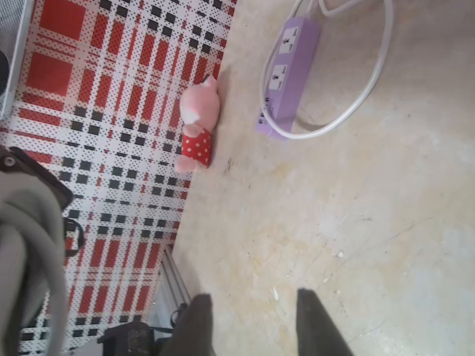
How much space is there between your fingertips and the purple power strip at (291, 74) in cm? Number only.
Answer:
34.0
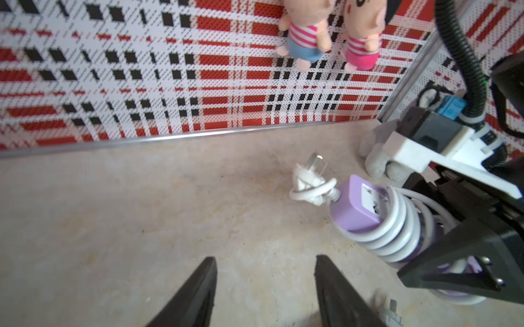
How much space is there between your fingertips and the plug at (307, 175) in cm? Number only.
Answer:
10.1
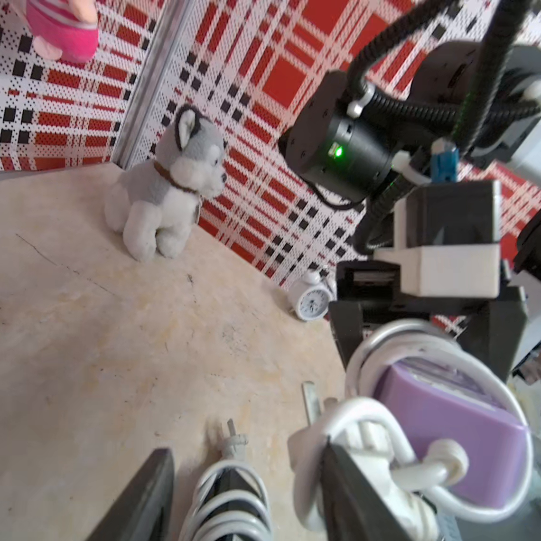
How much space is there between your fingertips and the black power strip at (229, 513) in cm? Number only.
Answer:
20.1
